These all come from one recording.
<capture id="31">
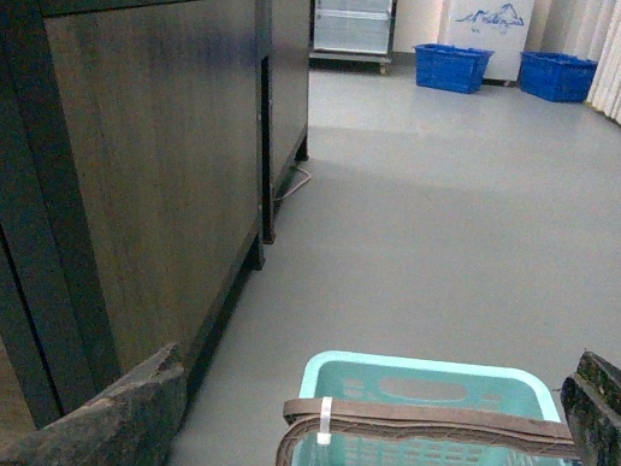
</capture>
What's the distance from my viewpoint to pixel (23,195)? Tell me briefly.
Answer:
The depth at pixel (23,195) is 338 mm.
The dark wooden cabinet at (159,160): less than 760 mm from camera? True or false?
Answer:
true
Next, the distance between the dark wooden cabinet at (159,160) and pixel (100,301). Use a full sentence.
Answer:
The distance separating the dark wooden cabinet at (159,160) and pixel (100,301) is roughly 205 mm.
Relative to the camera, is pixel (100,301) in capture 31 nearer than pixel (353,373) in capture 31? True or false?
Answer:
true
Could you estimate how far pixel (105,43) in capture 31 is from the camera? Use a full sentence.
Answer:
As far as I can tell, pixel (105,43) in capture 31 is 420 mm from the camera.
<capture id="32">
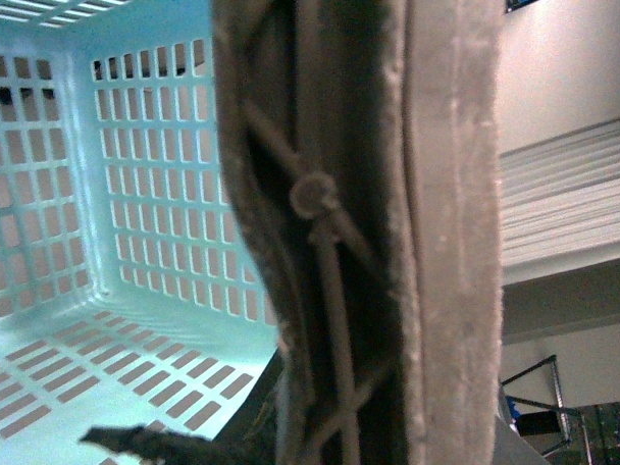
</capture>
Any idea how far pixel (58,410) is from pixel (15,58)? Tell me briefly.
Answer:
The straight-line distance between pixel (58,410) and pixel (15,58) is 227 mm.
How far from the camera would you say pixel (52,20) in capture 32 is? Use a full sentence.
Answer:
Pixel (52,20) in capture 32 lies at roughly 256 mm from the camera.
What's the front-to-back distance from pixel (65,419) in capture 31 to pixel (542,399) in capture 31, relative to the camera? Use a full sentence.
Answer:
Compared with pixel (65,419) in capture 31, pixel (542,399) in capture 31 is farther from the lens by 472 mm.
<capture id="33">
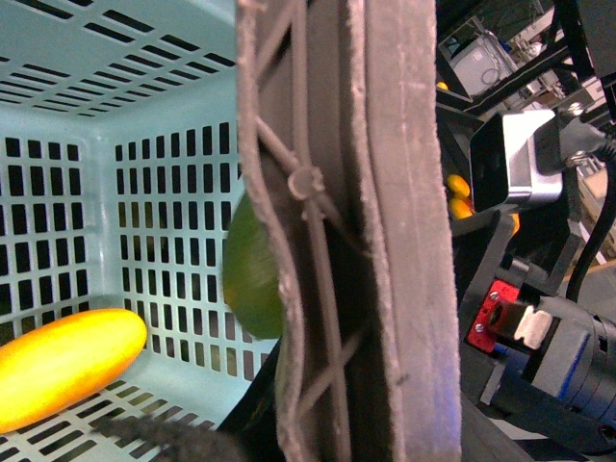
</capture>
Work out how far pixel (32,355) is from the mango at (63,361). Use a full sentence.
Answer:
The distance separating pixel (32,355) and the mango at (63,361) is roughly 18 mm.
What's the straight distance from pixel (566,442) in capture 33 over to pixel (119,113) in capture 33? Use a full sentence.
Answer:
The Euclidean distance from pixel (566,442) in capture 33 to pixel (119,113) in capture 33 measures 340 mm.
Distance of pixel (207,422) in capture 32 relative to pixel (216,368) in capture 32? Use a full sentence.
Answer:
Going straight from pixel (216,368) in capture 32 to pixel (207,422) in capture 32 covers 42 mm.
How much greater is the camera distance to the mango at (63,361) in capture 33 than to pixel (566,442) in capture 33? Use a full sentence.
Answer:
Behind pixel (566,442) in capture 33, at a greater camera distance, sits the mango at (63,361) in capture 33, by 91 mm.
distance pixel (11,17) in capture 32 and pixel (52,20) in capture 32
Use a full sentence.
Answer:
Taking depth into account, pixel (11,17) in capture 32 and pixel (52,20) in capture 32 are 21 mm apart.
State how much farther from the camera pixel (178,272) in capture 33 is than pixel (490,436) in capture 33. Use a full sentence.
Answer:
With pixel (490,436) in capture 33 set to zero depth, pixel (178,272) in capture 33 sits at 233 mm.
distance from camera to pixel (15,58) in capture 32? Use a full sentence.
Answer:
The range from the camera to pixel (15,58) in capture 32 is 269 mm.
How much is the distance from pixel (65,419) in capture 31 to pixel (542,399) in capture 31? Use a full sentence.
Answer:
A string stretched from pixel (65,419) in capture 31 to pixel (542,399) in capture 31 would measure 591 mm.
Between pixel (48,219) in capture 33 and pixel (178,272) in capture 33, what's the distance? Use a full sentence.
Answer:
The vector from pixel (48,219) in capture 33 to pixel (178,272) in capture 33 has a length of 105 mm.
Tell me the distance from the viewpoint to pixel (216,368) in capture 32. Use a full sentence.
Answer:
In camera coordinates, pixel (216,368) in capture 32 has a depth of 273 mm.
